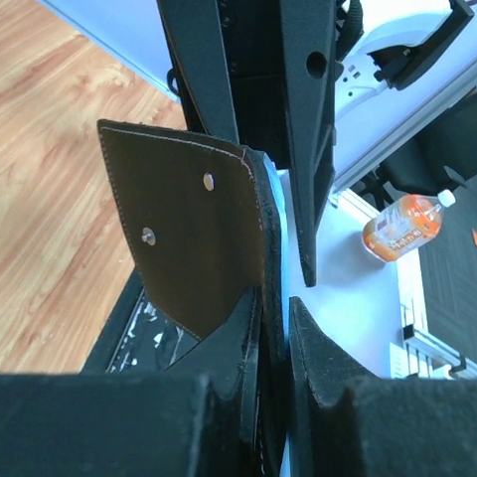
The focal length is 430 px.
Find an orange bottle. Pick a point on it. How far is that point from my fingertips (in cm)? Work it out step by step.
Where the fingertips would meet: pixel (276, 296), depth ≈ 14.9 cm
Orange bottle: pixel (403, 228), depth ≈ 87.8 cm
Forward = object depth - fingertip depth = 87.8 - 14.9 = 72.9 cm
Right of the fingertips ≈ 25.6 cm
Down from the fingertips ≈ -4.9 cm
Total distance = √(forward² + right² + down²) = √(72.9² + 25.6² + (-4.9)²) = 77.4 cm
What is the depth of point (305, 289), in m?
0.748
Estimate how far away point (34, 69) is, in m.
0.617
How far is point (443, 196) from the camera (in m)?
0.841
